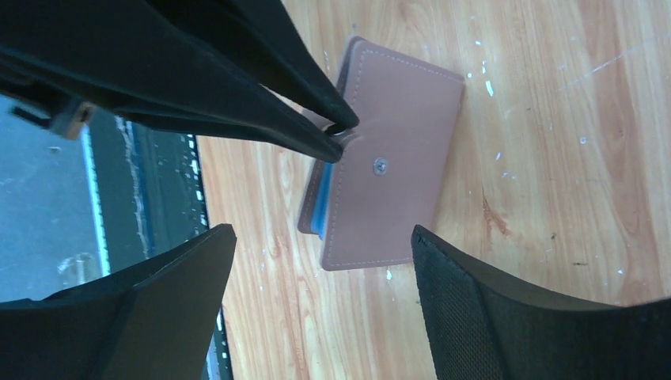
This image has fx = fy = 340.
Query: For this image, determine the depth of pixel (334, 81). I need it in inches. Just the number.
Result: 8.8
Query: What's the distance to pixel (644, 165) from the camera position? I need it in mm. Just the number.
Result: 166
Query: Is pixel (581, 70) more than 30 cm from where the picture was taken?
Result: No
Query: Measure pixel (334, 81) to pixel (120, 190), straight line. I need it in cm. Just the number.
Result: 21.6
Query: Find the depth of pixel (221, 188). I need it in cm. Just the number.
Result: 26.2
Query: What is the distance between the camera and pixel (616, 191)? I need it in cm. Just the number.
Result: 17.0
